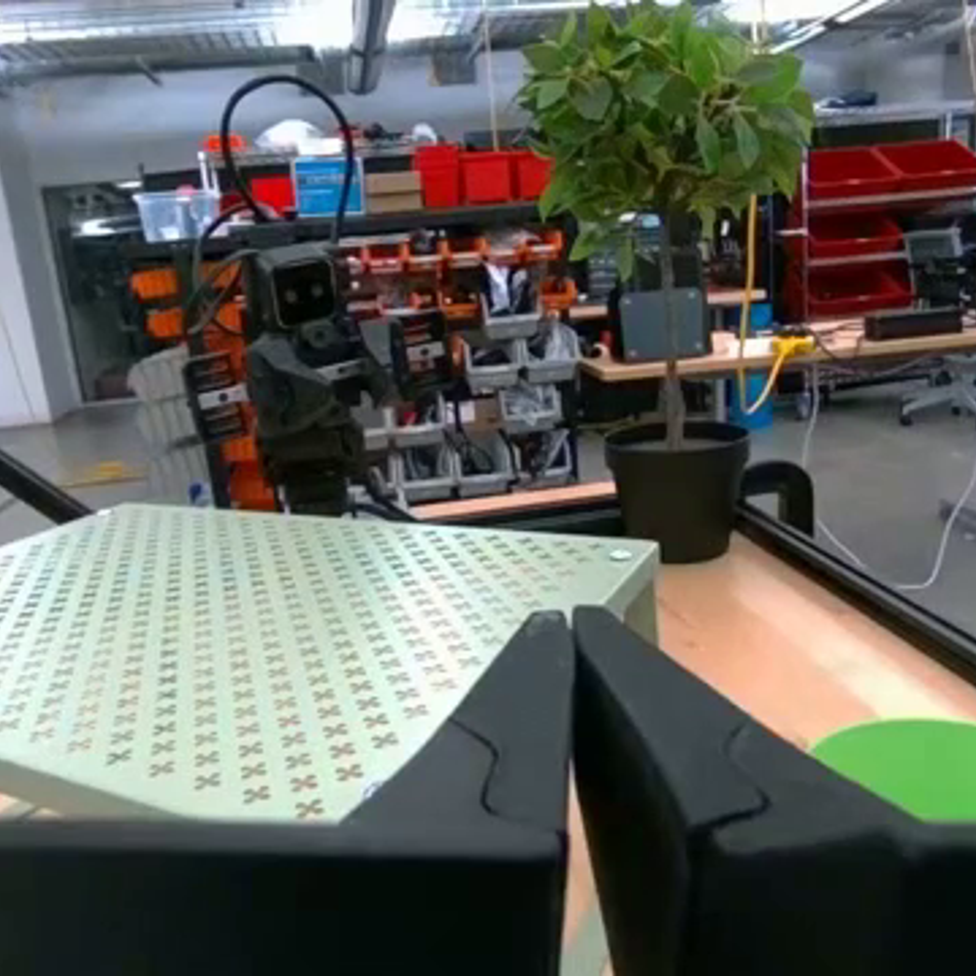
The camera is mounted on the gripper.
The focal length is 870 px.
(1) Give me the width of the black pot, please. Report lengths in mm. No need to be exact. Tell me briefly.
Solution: Approximately 96 mm.
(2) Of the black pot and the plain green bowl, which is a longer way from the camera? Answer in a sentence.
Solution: The black pot is farther.
